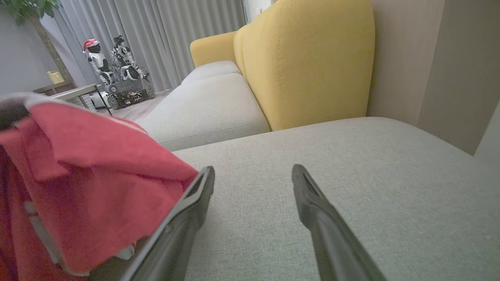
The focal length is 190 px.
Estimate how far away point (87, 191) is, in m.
0.17
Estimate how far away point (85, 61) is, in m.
3.26
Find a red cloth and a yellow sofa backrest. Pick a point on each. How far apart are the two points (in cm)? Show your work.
Red cloth: pixel (103, 180), depth ≈ 16.7 cm
Yellow sofa backrest: pixel (304, 47), depth ≈ 50.5 cm
Difference across the image ≈ 41.5 cm
Depth difference = 50.5 - 16.7 = 33.8 cm
Distance = √(difference across the image² + depth difference²) = √(41.5² + 33.8²) = 53.5 cm
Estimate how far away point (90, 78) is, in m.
3.39
